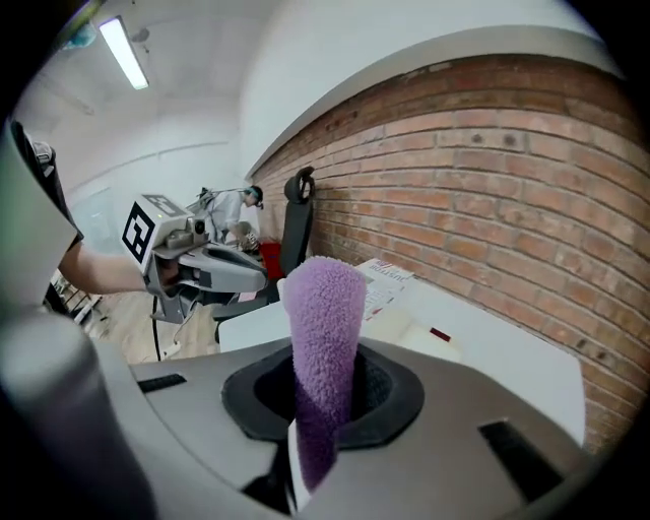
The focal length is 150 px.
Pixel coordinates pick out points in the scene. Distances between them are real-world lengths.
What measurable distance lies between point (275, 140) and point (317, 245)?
2.673 feet

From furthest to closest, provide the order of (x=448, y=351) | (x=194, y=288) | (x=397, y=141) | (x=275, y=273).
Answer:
1. (x=275, y=273)
2. (x=397, y=141)
3. (x=448, y=351)
4. (x=194, y=288)

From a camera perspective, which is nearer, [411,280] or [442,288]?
[442,288]

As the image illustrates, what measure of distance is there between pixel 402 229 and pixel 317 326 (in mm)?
538

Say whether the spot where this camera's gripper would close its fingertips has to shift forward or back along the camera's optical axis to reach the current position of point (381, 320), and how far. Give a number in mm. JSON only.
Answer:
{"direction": "forward", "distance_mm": 140}

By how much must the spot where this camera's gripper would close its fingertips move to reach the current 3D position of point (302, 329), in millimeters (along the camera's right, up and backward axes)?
(-5, 20, 39)

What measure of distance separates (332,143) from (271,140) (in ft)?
1.955

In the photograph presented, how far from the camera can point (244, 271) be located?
0.529 ft

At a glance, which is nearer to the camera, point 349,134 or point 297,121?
point 349,134

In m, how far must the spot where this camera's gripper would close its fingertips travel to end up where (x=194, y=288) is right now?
0.169

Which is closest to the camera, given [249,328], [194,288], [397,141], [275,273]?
[194,288]

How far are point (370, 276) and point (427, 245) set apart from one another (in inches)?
8.49

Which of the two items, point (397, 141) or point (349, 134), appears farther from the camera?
point (349, 134)

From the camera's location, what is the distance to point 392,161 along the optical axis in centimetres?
46.0

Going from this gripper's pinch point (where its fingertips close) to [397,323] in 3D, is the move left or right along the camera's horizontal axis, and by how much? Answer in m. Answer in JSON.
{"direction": "right", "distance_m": 0.126}

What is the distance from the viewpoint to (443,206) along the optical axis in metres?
0.373

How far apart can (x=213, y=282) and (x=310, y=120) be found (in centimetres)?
91.4

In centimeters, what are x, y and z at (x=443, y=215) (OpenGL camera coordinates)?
(34.3, 12.7, -38.0)

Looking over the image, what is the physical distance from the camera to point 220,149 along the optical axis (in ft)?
6.811

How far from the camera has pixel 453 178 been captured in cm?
32.3

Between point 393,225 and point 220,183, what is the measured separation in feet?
10.104

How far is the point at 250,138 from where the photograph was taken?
4.772 feet

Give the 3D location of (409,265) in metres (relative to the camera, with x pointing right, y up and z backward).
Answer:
(0.302, -0.025, -0.519)

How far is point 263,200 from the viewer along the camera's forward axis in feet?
6.612

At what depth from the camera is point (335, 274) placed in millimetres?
77

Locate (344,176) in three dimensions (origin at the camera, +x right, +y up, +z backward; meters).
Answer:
(0.085, 0.389, -0.668)

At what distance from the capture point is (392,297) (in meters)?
0.430
